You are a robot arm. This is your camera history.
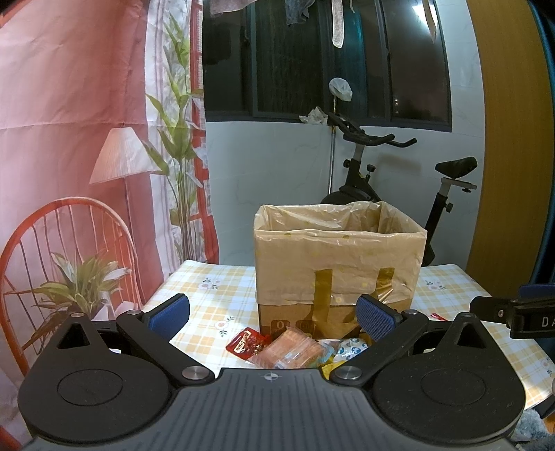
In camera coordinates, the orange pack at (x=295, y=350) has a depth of 38.4 centimeters.
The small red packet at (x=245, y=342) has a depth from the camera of 47.0 centimeters.
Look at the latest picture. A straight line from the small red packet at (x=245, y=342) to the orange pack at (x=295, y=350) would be 12.5 centimeters long.
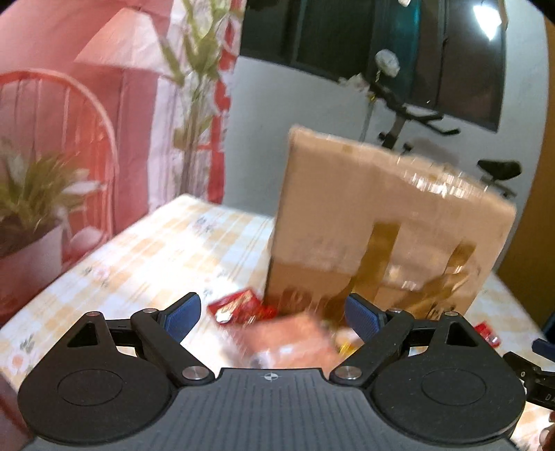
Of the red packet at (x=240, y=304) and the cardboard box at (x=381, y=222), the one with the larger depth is the red packet.
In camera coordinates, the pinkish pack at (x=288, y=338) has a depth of 23.5 centimeters.
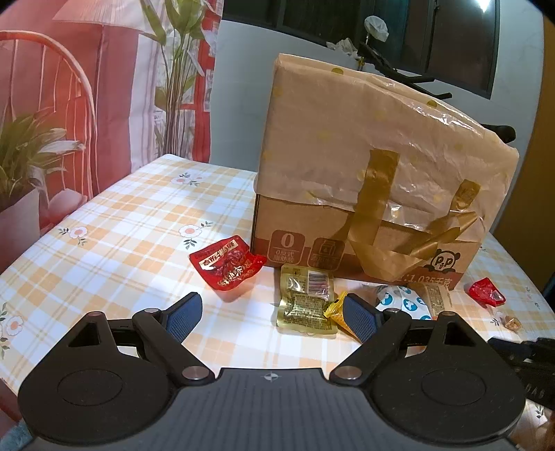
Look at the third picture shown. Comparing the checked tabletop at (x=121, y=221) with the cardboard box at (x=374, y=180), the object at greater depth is the checked tabletop.
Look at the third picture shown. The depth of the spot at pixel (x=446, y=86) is 105.3 centimeters.
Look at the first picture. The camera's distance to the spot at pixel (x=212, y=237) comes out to 105.9 centimeters.
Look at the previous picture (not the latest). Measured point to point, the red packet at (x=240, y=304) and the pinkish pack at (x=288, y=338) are 10.5 centimeters apart.
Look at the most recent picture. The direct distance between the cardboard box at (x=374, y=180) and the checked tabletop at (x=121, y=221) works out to 33.3 centimeters.
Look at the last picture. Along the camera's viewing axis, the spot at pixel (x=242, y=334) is 21.9 centimeters out.
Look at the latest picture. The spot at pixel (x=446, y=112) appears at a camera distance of 17.9 centimeters.
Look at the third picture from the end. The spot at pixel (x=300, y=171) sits 175.3 centimeters from the camera.
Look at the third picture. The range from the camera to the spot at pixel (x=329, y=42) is 131.1 centimeters.
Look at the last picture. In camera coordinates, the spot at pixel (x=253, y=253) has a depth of 29.2 centimeters.
